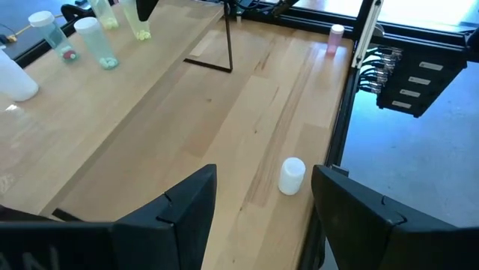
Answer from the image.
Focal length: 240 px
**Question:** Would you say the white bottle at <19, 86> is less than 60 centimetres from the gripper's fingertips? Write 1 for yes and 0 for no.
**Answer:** 1

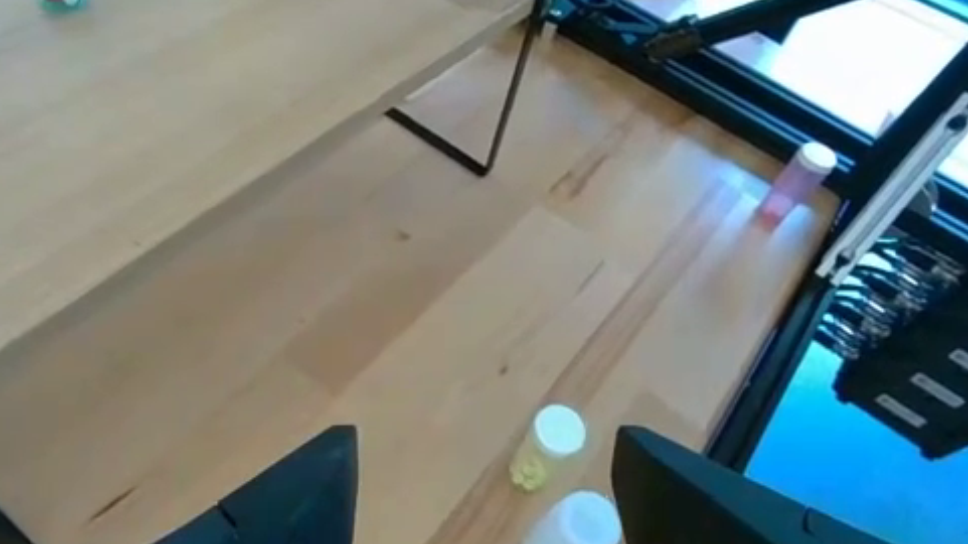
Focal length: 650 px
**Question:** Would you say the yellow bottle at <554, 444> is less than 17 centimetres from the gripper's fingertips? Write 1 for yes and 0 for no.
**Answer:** 0

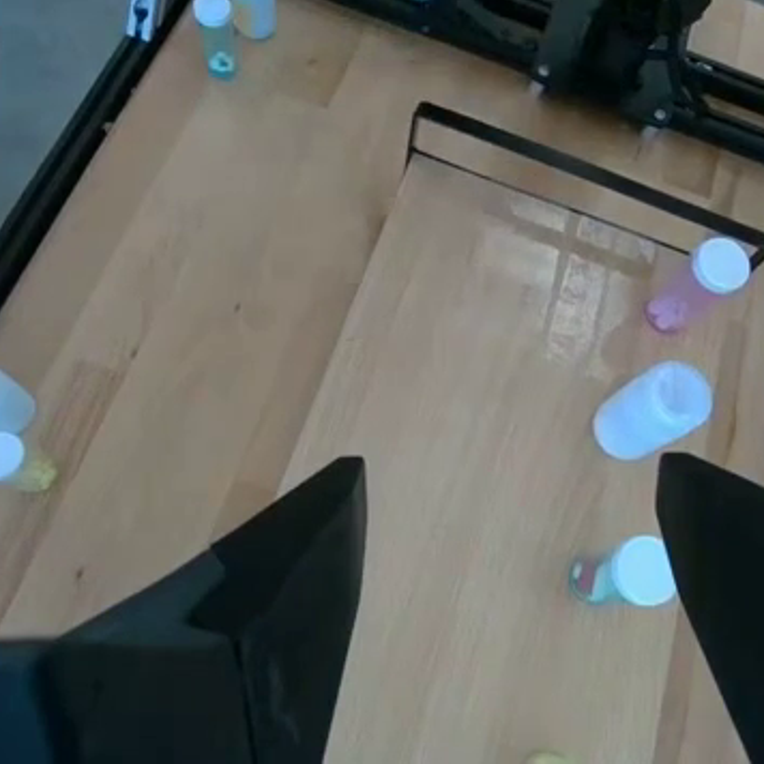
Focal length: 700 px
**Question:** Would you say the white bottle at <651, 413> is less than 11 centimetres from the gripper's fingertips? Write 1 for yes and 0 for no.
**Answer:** 0

